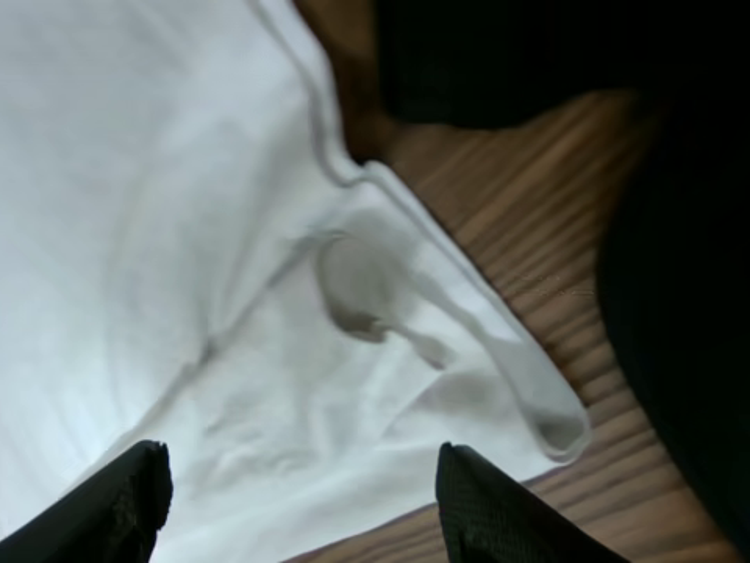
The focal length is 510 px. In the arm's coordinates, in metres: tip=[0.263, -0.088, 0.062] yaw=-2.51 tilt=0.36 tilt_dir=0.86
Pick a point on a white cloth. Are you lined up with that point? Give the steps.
White cloth: at (86, 180)
Spot straight below the gripper: (388, 281)
Offset right in the picture ≈ -0.111 m
Offset up in the picture ≈ 0.019 m
Picture right, in the arm's axes = (cos(yaw), sin(yaw)) = (cos(-2.51), sin(-2.51)) = (-0.807, -0.590)
Picture up, in the arm's axes = (-sin(yaw), cos(yaw)) = (0.590, -0.807)
Move = offset right * picture right + offset up * picture up = -0.111 * (-0.807, -0.590) + 0.019 * (0.590, -0.807) = (0.101, 0.050) m
Goal = tip + move = (0.263, -0.088) + (0.101, 0.050) = (0.364, -0.038) m
Length of the move = sqrt(0.101^2 + 0.050^2) = 0.113 m
Lined up (within 0.02 m)? 0.113 >= 0.02, so no
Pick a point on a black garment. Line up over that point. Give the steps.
Black garment: at (486, 60)
Spot straight below the gripper: (388, 281)
Offset right in the picture ≈ 0.019 m
Offset up in the picture ≈ 0.065 m
Picture right, in the arm's axes = (cos(yaw), sin(yaw)) = (cos(-2.51), sin(-2.51)) = (-0.807, -0.590)
Picture up, in the arm's axes = (-sin(yaw), cos(yaw)) = (0.590, -0.807)
Move = offset right * picture right + offset up * picture up = 0.019 * (-0.807, -0.590) + 0.065 * (0.590, -0.807) = (0.023, -0.064) m
Goal = tip + move = (0.263, -0.088) + (0.023, -0.064) = (0.286, -0.152) m
Length of the move = sqrt(0.023^2 + (-0.064)^2) = 0.068 m
Lined up before moving (within 0.02 m)? 0.068 >= 0.02, so no
